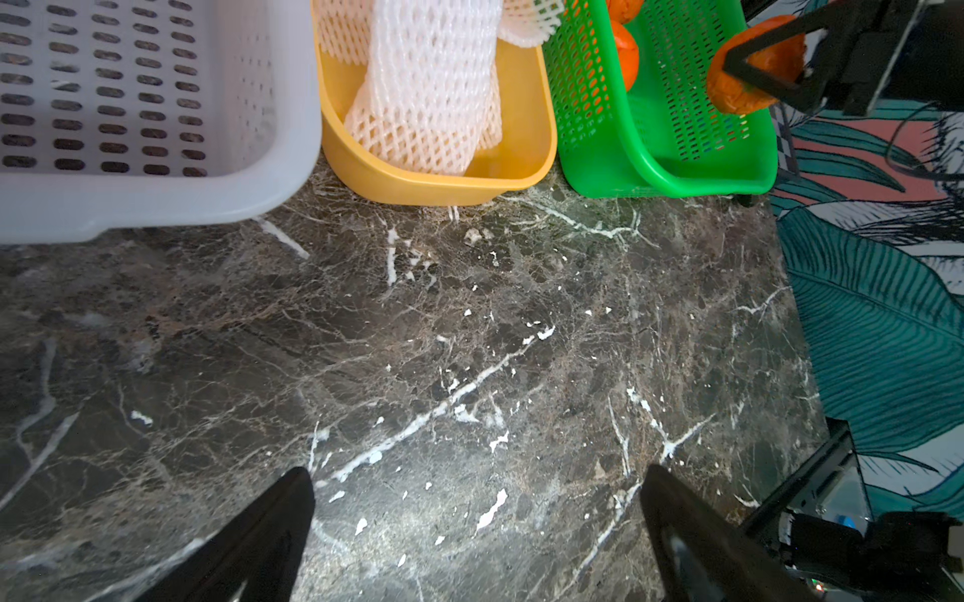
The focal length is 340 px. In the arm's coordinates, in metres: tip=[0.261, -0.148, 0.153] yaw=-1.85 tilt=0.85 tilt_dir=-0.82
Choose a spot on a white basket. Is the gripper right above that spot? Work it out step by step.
White basket: at (156, 208)
Spot straight below the gripper: (362, 425)
Offset right in the image ≈ -0.087 m
Offset up in the image ≈ 0.072 m
Image right, in the arm's axes = (cos(yaw), sin(yaw)) = (cos(-1.85), sin(-1.85)) = (-0.276, -0.961)
Image up, in the arm's axes = (-sin(yaw), cos(yaw)) = (0.961, -0.276)
Move = offset right · image right + offset up · image up = -0.087 · (-0.276, -0.961) + 0.072 · (0.961, -0.276) = (0.093, 0.064) m
Target = tip + move = (0.261, -0.148) + (0.093, 0.064) = (0.354, -0.084) m
Length of the move = √(0.093² + 0.064²) = 0.113 m
Lined up (within 0.02 m)? 0.113 ≥ 0.02, so no
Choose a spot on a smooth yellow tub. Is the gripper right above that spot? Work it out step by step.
Smooth yellow tub: at (432, 187)
Spot straight below the gripper: (362, 425)
Offset right in the image ≈ 0.017 m
Offset up in the image ≈ 0.127 m
Image right, in the arm's axes = (cos(yaw), sin(yaw)) = (cos(-1.85), sin(-1.85)) = (-0.276, -0.961)
Image up, in the arm's axes = (-sin(yaw), cos(yaw)) = (0.961, -0.276)
Move = offset right · image right + offset up · image up = 0.017 · (-0.276, -0.961) + 0.127 · (0.961, -0.276) = (0.117, -0.051) m
Target = tip + move = (0.261, -0.148) + (0.117, -0.051) = (0.378, -0.199) m
Length of the move = √(0.117² + (-0.051)²) = 0.128 m
Lined up (within 0.02 m)? 0.128 ≥ 0.02, so no
